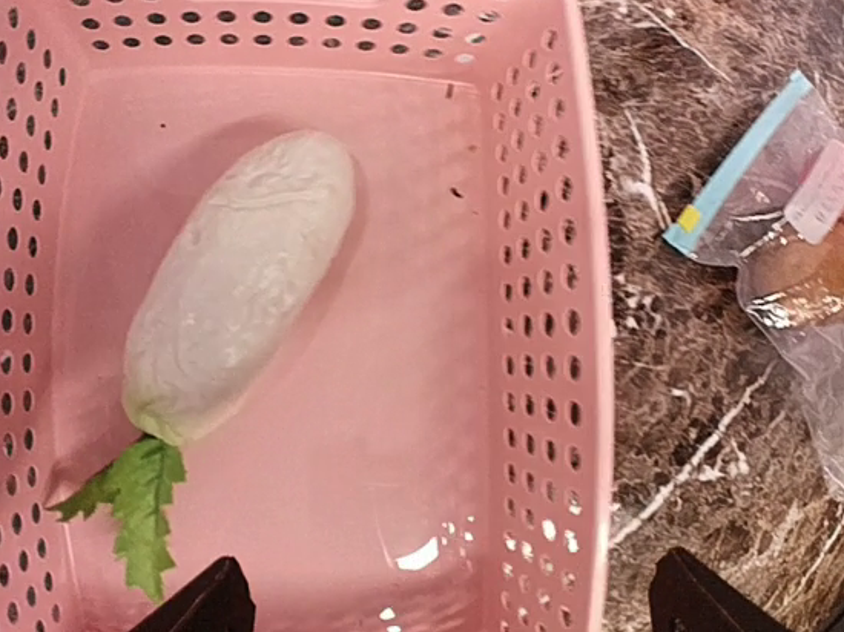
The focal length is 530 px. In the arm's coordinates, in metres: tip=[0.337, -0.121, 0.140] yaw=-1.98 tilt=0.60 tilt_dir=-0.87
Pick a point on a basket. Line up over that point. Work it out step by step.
Basket: pixel (404, 490)
Where the gripper would land: (363, 471)
Offset right in the image ≈ 0.017 m
Offset up in the image ≈ -0.009 m
Image right, in the arm's axes = (cos(yaw), sin(yaw)) = (cos(-1.98), sin(-1.98)) = (-0.398, -0.917)
Image up, in the arm's axes = (-sin(yaw), cos(yaw)) = (0.917, -0.398)
Move = offset right · image right + offset up · image up = 0.017 · (-0.398, -0.917) + (-0.009) · (0.917, -0.398) = (-0.015, -0.012) m
Target = tip + move = (0.337, -0.121) + (-0.015, -0.012) = (0.322, -0.133) m
Distance to move = √((-0.015)² + (-0.012)²) = 0.019 m
Lined up already (within 0.02 m)? 0.019 < 0.02, so yes
